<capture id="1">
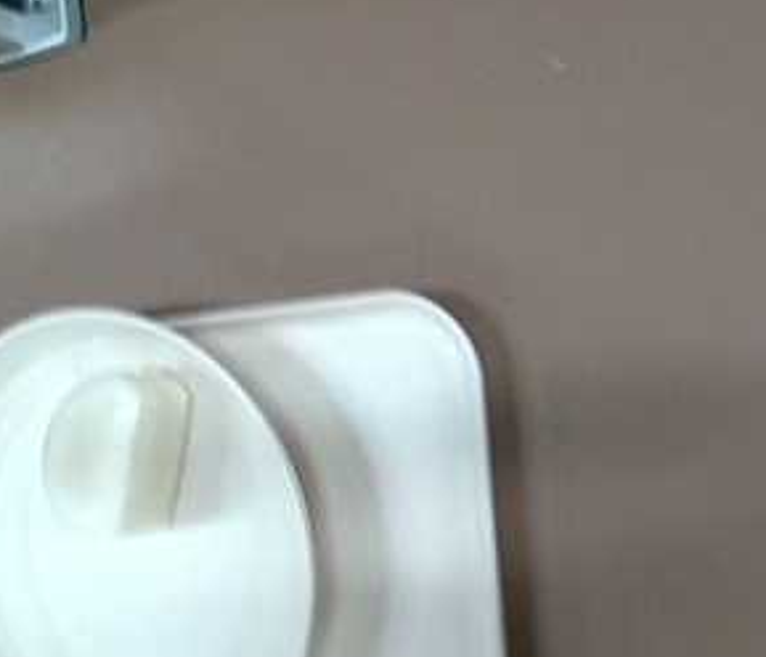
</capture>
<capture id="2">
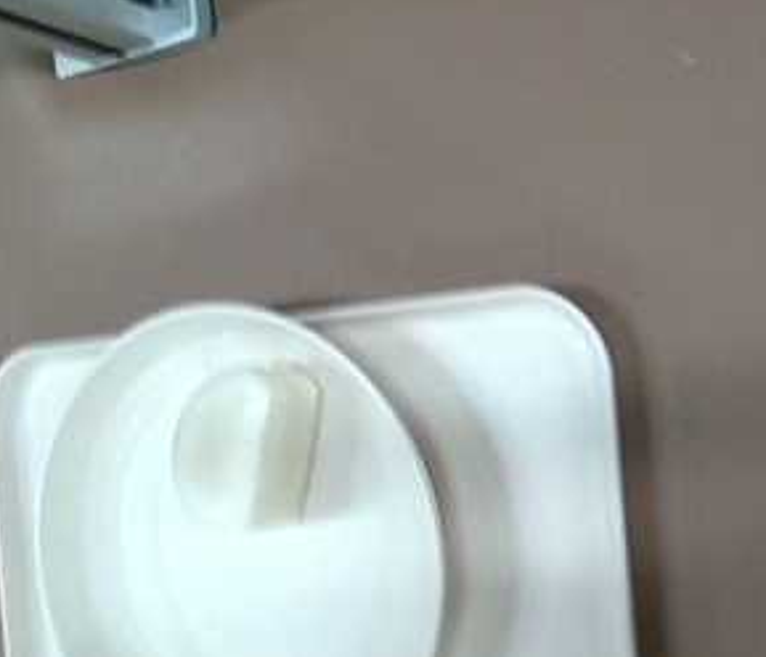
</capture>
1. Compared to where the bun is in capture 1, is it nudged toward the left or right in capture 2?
right
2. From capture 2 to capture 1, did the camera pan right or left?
right
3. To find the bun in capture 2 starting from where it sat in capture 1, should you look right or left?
right
